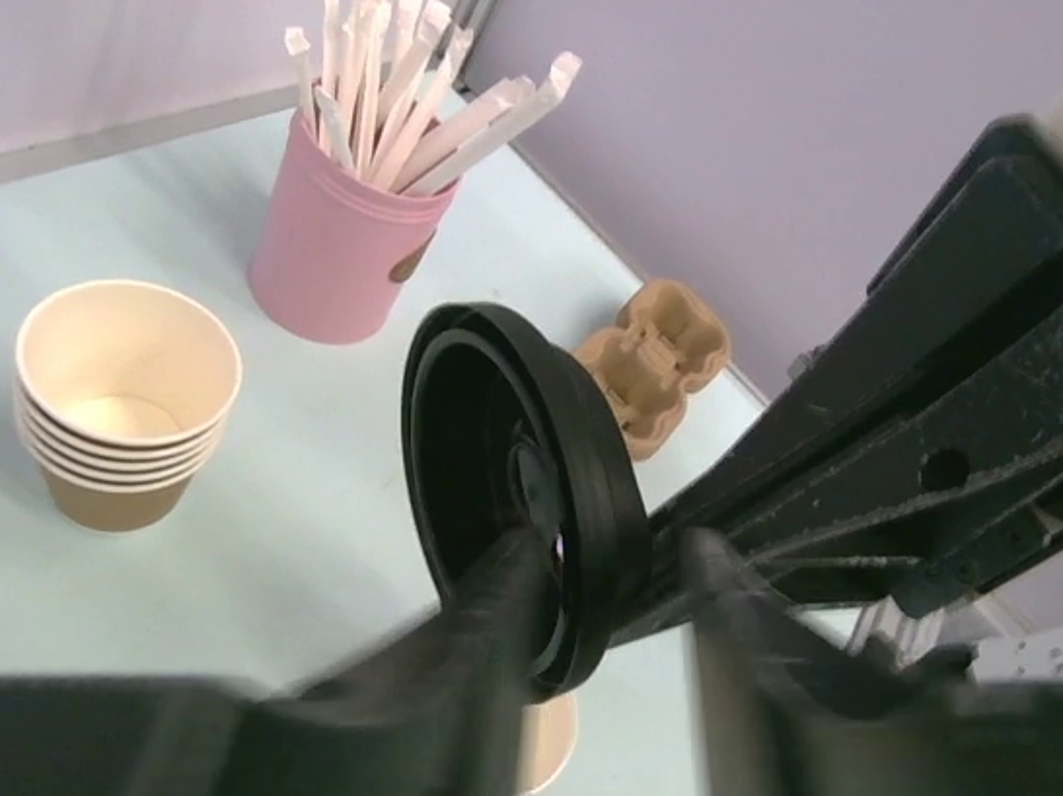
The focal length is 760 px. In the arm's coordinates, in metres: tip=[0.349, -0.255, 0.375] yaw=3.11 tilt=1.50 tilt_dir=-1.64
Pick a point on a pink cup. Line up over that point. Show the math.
Pink cup: pixel (343, 242)
Going straight down, the gripper lands at: (607, 546)
Error right in the picture ~ -0.053 m
Error up in the picture ~ 0.323 m
Picture right, in the arm's axes = (cos(yaw), sin(yaw)) = (cos(3.11), sin(3.11)) = (-1.000, 0.032)
Picture up, in the arm's axes = (-sin(yaw), cos(yaw)) = (-0.032, -1.000)
Move = error right * picture right + error up * picture up = -0.053 * (-1.000, 0.032) + 0.323 * (-0.032, -1.000) = (0.043, -0.325) m
Goal = tip + move = (0.349, -0.255) + (0.043, -0.325) = (0.392, -0.580) m
Length of the move = sqrt(0.043**2 + (-0.325)**2) = 0.328 m
Lined up before the move (within 0.02 m)? 0.328 >= 0.02, so no
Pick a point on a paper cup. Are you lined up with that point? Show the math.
Paper cup: pixel (127, 361)
Going straight down, the gripper lands at: (607, 546)
Error right in the picture ~ -0.135 m
Error up in the picture ~ 0.197 m
Picture right, in the arm's axes = (cos(yaw), sin(yaw)) = (cos(3.11), sin(3.11)) = (-1.000, 0.032)
Picture up, in the arm's axes = (-sin(yaw), cos(yaw)) = (-0.032, -1.000)
Move = error right * picture right + error up * picture up = -0.135 * (-1.000, 0.032) + 0.197 * (-0.032, -1.000) = (0.129, -0.201) m
Goal = tip + move = (0.349, -0.255) + (0.129, -0.201) = (0.478, -0.456) m
Length of the move = sqrt(0.129**2 + (-0.201)**2) = 0.239 m
Lined up (within 0.02 m)? 0.239 >= 0.02, so no
